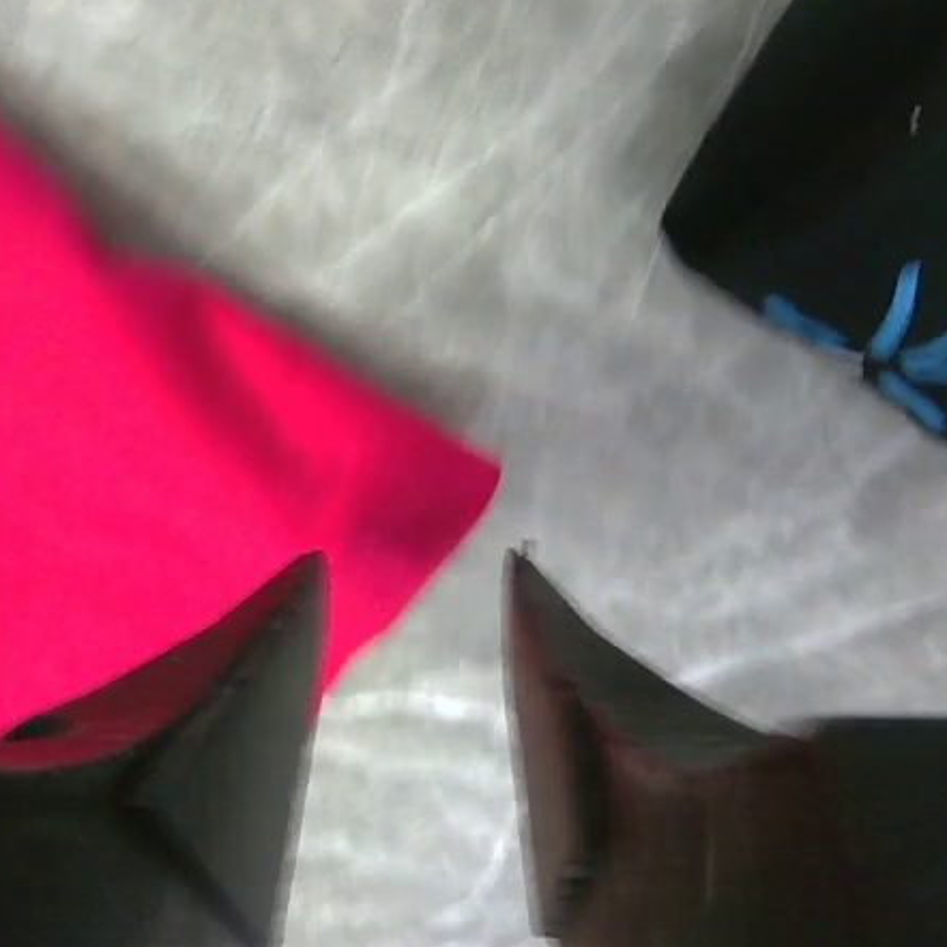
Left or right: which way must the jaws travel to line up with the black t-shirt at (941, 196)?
Right.

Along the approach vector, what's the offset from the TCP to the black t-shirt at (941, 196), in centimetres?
2.6 cm ahead.

